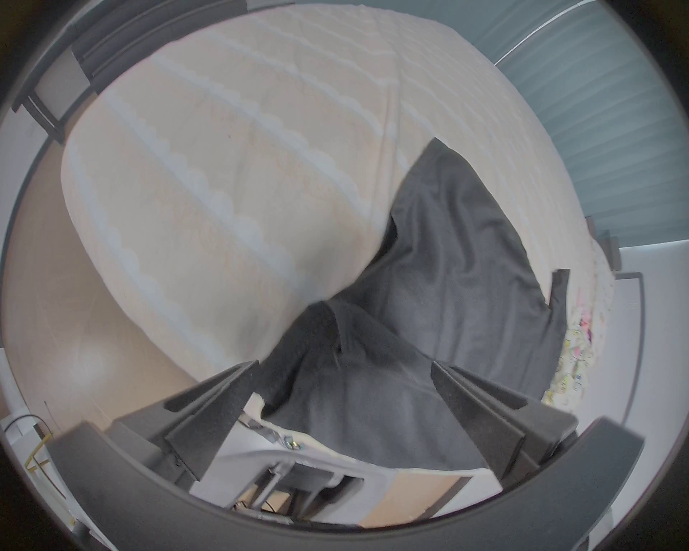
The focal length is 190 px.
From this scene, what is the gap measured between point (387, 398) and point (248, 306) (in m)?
0.13

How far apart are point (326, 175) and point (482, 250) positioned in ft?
0.57

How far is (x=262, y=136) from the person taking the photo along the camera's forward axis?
11.9cm

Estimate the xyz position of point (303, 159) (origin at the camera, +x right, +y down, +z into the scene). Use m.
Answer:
(-0.030, -0.089, 0.127)

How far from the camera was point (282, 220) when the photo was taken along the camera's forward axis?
0.12m

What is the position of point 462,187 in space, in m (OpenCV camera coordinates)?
(0.122, -0.091, 0.160)

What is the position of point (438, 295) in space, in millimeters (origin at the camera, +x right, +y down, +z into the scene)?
(82, 17, 150)

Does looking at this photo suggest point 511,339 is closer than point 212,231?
No

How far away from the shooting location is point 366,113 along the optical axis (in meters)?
0.15

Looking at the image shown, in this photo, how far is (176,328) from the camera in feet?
0.33

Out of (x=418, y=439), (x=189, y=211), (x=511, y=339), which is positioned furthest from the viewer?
(x=511, y=339)

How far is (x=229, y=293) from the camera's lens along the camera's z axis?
11.0cm

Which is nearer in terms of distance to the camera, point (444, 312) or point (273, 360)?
point (273, 360)

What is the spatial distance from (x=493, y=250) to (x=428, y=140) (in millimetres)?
144

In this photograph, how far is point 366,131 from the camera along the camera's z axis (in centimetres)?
14.5

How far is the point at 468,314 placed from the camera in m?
0.16

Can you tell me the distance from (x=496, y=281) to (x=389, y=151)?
184 mm

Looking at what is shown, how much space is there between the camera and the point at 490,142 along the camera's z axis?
21.0 centimetres

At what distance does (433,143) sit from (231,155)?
188 millimetres

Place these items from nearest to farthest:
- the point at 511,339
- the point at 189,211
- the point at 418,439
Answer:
1. the point at 189,211
2. the point at 418,439
3. the point at 511,339

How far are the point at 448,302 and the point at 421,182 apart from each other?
11.3 centimetres

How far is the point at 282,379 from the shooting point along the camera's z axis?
11.4 cm
